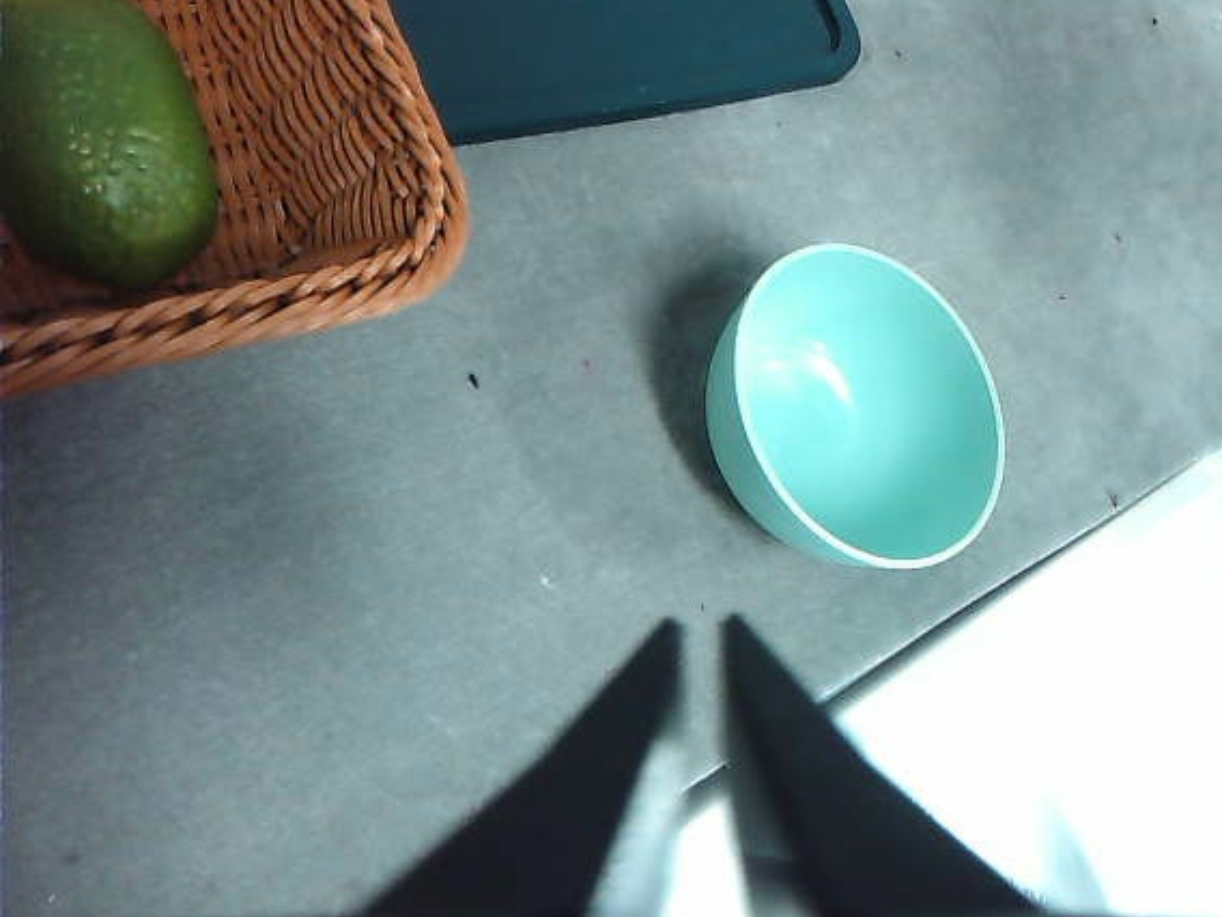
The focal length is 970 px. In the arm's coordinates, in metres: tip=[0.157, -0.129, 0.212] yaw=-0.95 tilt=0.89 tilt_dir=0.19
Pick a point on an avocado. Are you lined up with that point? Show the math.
Avocado: pixel (108, 171)
Where the gripper would land if it went straight down: (393, 768)
Gap right in the picture ≈ -0.098 m
Gap up in the picture ≈ 0.126 m
Picture right, in the arm's axes = (cos(yaw), sin(yaw)) = (cos(-0.95), sin(-0.95)) = (0.582, -0.813)
Picture up, in the arm's axes = (-sin(yaw), cos(yaw)) = (0.813, 0.582)
Move = gap right × picture right + gap up × picture up = -0.098 × (0.582, -0.813) + 0.126 × (0.813, 0.582) = (0.045, 0.153) m
New position = tip + move = (0.157, -0.129) + (0.045, 0.153) = (0.202, 0.024) m
Distance to move = √(0.045² + 0.153²) = 0.159 m
Lined up (within 0.02 m)? 0.159 ≥ 0.02, so no
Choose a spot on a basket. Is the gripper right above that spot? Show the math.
Basket: pixel (340, 227)
Where the gripper would land if it went straight down: (393, 768)
Gap right in the picture ≈ -0.042 m
Gap up in the picture ≈ 0.148 m
Picture right, in the arm's axes = (cos(yaw), sin(yaw)) = (cos(-0.95), sin(-0.95)) = (0.582, -0.813)
Picture up, in the arm's axes = (-sin(yaw), cos(yaw)) = (0.813, 0.582)
Move = gap right × picture right + gap up × picture up = -0.042 × (0.582, -0.813) + 0.148 × (0.813, 0.582) = (0.096, 0.120) m
New position = tip + move = (0.157, -0.129) + (0.096, 0.120) = (0.253, -0.009) m
Distance to move = √(0.096² + 0.120²) = 0.154 m
Lined up (within 0.02 m)? 0.154 ≥ 0.02, so no
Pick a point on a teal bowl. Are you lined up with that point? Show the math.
Teal bowl: pixel (853, 403)
Where the gripper would land if it went straight down: (393, 768)
Gap right in the picture ≈ 0.166 m
Gap up in the picture ≈ 0.146 m
Picture right, in the arm's axes = (cos(yaw), sin(yaw)) = (cos(-0.95), sin(-0.95)) = (0.582, -0.813)
Picture up, in the arm's axes = (-sin(yaw), cos(yaw)) = (0.813, 0.582)
Move = gap right × picture right + gap up × picture up = 0.166 × (0.582, -0.813) + 0.146 × (0.813, 0.582) = (0.215, -0.050) m
New position = tip + move = (0.157, -0.129) + (0.215, -0.050) = (0.372, -0.179) m
Distance to move = √(0.215² + (-0.050)²) = 0.221 m
Lined up (within 0.02 m)? 0.221 ≥ 0.02, so no
